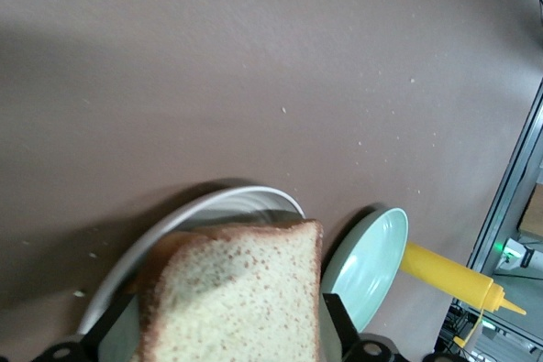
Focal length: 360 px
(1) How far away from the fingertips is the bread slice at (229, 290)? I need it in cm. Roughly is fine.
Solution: ~3 centimeters
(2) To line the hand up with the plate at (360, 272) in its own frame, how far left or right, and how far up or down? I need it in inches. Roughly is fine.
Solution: right: 6 inches, then down: 4 inches
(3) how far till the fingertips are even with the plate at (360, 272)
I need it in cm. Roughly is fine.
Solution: ~32 centimeters
